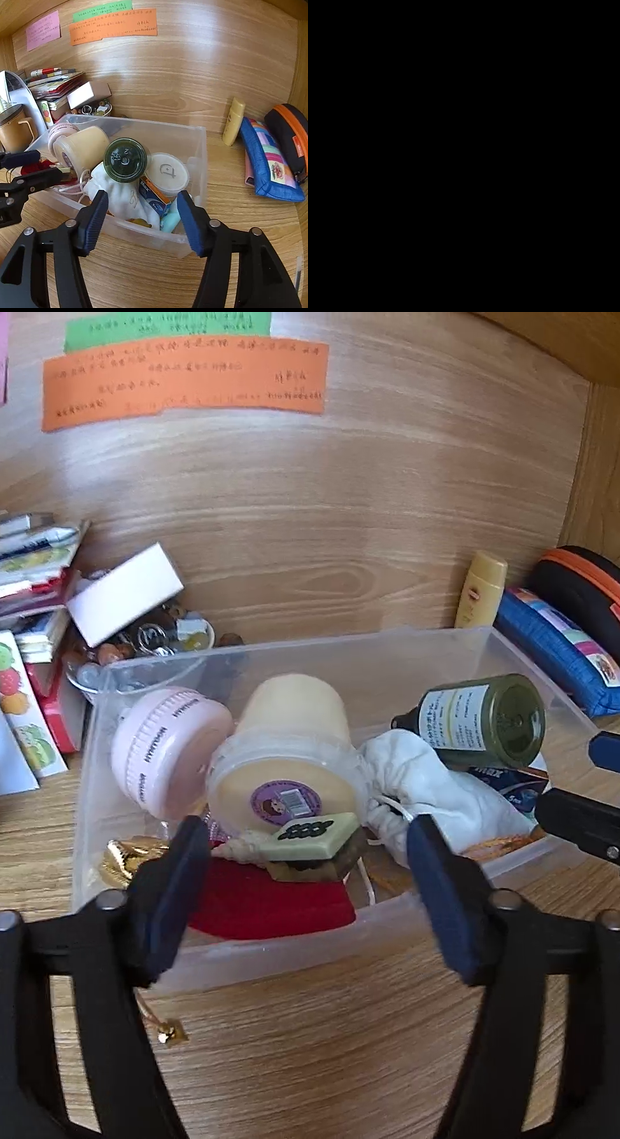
From the lens, the white pouch at (x=125, y=197) is about 150 mm away.
Looking at the spot at (x=86, y=108) and the green bottle at (x=125, y=161), the one further back is the spot at (x=86, y=108).
The spot at (x=69, y=260) is at a depth of 43 mm.
The spot at (x=41, y=211) sits 176 mm from the camera.
From where the picture was taken, the spot at (x=56, y=206) is about 161 mm away.
The camera sees the spot at (x=34, y=107) at a depth of 239 mm.
The camera sees the spot at (x=232, y=50) at a depth of 216 mm.
